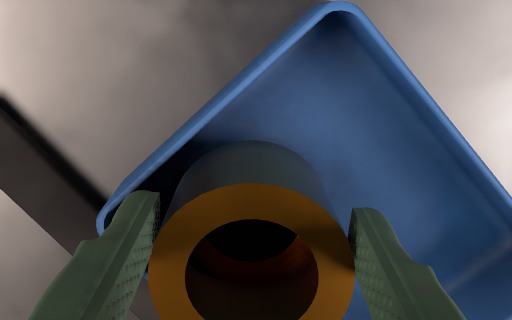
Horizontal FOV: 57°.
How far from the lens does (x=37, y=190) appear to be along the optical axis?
0.19 meters

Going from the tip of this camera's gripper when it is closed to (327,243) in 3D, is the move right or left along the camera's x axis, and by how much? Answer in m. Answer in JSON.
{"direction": "right", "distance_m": 0.023}

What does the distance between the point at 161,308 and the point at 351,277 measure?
0.06 metres

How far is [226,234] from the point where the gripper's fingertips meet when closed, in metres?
0.04

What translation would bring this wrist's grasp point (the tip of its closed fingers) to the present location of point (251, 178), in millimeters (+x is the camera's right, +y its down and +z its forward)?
(-1, -16, -18)

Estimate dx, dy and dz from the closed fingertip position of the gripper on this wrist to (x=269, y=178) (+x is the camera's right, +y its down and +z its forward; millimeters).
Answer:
(5, -16, -17)

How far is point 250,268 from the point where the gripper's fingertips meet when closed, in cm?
5.1

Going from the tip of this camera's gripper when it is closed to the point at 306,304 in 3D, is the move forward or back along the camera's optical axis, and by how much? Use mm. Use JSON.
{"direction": "forward", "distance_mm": 19}

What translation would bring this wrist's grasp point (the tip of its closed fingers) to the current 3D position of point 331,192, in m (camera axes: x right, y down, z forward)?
(0.033, -0.008, 0.033)

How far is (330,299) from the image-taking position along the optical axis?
0.16 meters

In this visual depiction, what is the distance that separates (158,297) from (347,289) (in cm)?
6.3

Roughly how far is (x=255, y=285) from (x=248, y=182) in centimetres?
8.4

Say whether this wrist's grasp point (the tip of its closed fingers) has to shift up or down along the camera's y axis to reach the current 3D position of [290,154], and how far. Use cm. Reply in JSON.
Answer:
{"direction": "up", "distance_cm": 2.4}

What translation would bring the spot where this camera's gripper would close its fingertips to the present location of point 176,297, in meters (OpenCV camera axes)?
(-0.026, 0.024, -0.011)

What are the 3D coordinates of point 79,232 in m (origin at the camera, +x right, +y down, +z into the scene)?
(-0.075, 0.031, 0.199)

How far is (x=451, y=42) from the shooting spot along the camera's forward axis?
18.5 centimetres

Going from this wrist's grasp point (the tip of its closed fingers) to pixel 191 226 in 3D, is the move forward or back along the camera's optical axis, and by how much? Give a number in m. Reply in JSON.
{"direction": "back", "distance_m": 0.018}

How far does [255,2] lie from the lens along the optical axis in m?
0.18

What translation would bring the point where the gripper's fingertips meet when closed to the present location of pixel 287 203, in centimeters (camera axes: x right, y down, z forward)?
(1.0, -0.8, -2.0)

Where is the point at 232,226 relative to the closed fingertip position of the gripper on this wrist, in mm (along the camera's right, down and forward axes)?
(-10, 7, 38)
